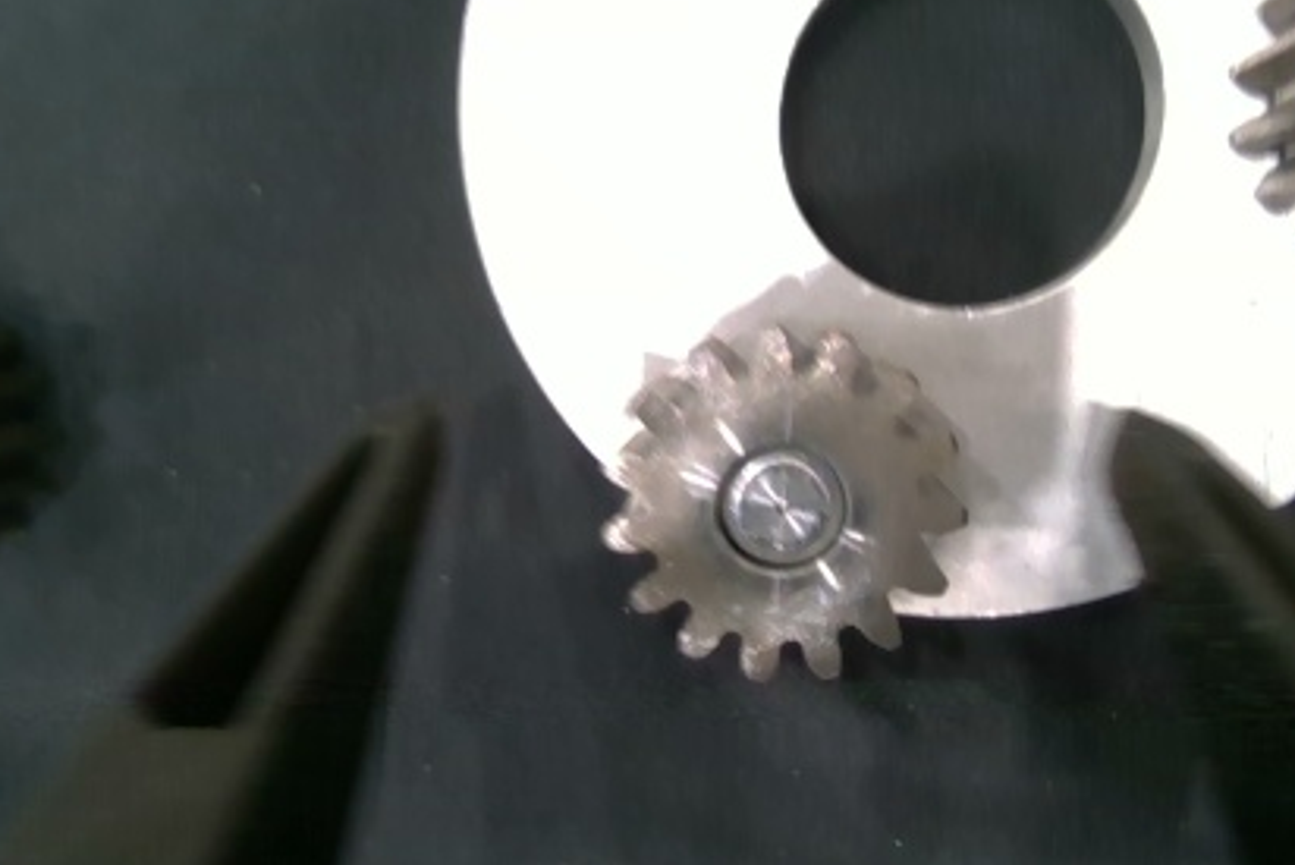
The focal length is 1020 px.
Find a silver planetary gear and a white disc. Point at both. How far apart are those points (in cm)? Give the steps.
Silver planetary gear: pixel (784, 470), depth ≈ 11.5 cm
White disc: pixel (1258, 338), depth ≈ 13.5 cm
Offset in the image plane ≈ 6.8 cm
Depth offset = 13.5 - 11.5 = 2.0 cm
Straight-line distance = sqrt(offset in the image plane^2 + depth offset^2) = sqrt(6.8^2 + 2.0^2) = 7.1 cm
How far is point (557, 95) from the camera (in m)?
0.139
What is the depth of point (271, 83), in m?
0.149
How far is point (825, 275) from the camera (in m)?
0.139
